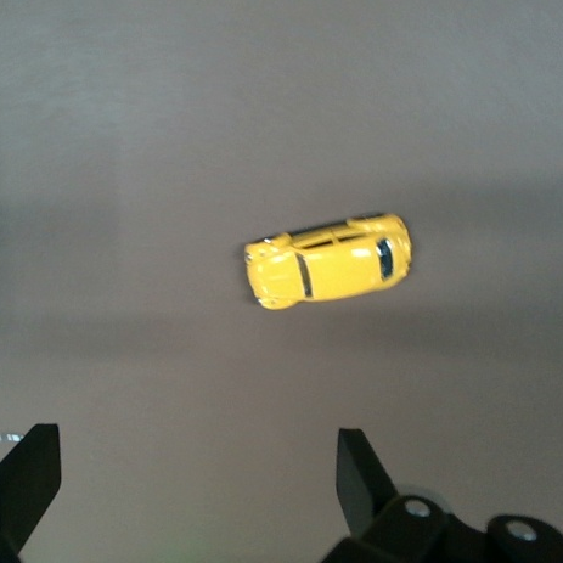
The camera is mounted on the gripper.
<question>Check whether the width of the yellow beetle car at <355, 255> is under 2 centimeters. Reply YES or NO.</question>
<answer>NO</answer>
